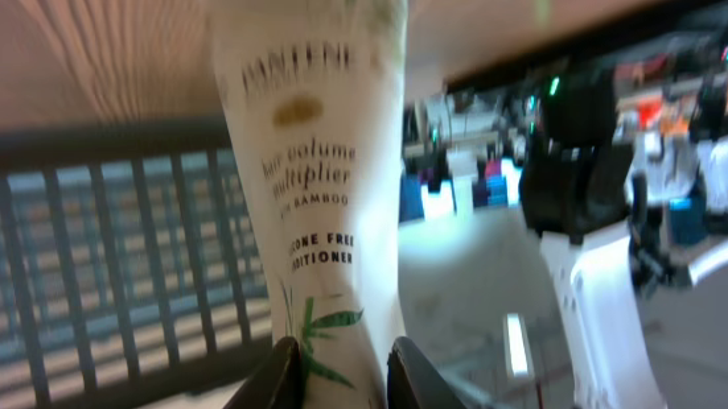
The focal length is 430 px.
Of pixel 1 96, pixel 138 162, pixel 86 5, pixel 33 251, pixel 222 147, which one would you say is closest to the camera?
pixel 86 5

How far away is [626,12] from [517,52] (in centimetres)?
8.9

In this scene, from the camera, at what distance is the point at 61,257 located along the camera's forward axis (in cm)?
37.0

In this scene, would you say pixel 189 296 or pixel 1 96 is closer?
pixel 1 96

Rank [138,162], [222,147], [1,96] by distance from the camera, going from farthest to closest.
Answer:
1. [222,147]
2. [138,162]
3. [1,96]

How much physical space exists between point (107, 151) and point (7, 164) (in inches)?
3.14

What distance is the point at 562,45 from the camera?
358mm

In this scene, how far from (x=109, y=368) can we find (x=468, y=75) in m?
0.44

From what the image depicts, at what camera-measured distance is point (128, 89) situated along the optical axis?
31.4 cm

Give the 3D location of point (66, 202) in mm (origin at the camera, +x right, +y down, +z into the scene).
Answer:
(-271, -2, 376)

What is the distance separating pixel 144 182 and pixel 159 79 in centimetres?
14.4

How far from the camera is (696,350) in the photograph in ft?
7.20

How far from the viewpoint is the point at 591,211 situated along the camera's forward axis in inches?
14.68

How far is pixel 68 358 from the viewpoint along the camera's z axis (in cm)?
36.3

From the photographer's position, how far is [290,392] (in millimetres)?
76

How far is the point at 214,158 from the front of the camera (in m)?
0.45

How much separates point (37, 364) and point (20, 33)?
0.29 meters

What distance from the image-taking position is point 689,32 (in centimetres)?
30.9

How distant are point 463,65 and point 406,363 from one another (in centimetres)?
37.2

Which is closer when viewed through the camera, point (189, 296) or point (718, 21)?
point (718, 21)

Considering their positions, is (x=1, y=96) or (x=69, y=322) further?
(x=69, y=322)

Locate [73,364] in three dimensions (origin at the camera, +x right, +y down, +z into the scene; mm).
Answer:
(-257, 142, 365)

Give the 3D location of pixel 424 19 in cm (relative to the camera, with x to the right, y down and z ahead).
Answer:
(3.6, -11.2, 26.0)
